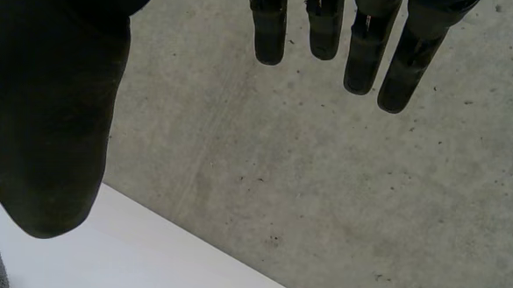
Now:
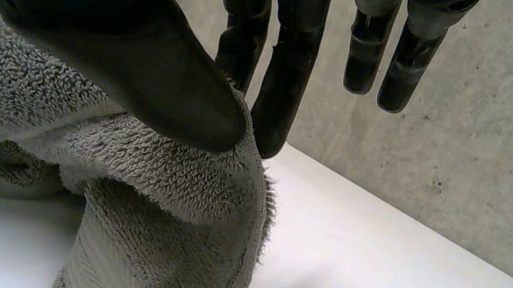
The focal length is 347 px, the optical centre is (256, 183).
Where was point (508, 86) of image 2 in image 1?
[320, 155]
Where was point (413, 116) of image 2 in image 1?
[249, 179]
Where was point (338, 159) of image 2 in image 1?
[187, 218]
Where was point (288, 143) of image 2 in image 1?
[137, 202]
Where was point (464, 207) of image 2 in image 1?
[296, 258]
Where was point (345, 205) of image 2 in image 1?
[188, 271]
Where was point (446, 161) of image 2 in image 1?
[279, 218]
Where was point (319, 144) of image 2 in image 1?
[168, 203]
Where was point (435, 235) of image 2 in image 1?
[274, 286]
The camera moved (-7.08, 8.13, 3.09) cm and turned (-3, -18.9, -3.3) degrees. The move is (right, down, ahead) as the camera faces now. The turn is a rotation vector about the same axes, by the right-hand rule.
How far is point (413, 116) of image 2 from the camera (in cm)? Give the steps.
In image 1: (249, 179)
Lens distortion: small
With the camera's turn undone = (249, 179) rotated by (3, 18.9, 3.3) degrees = (368, 163)
Parallax in y = 163 - 116 = 47 px
Pixels from centre = 163 - 183 = -20 px
Depth = (focal length × move down - pixels from centre × move ahead) / parallax = (347 × 8.13 - (-20) × 3.09) / 47 = (2821.11 - (-61.8)) / 47 = 2882.91 / 47 = 61.3 cm
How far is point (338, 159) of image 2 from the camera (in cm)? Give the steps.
In image 1: (187, 218)
Lens distortion: small
With the camera's turn undone = (187, 218) rotated by (3, 18.9, 3.3) degrees = (301, 199)
Parallax in y = 199 - 159 = 40 px
Pixels from centre = 199 - 183 = 16 px
Depth = (focal length × move down - pixels from centre × move ahead) / parallax = (347 × 8.13 - 16 × 3.09) / 40 = (2821.11 - 49.44) / 40 = 2771.67 / 40 = 69.3 cm
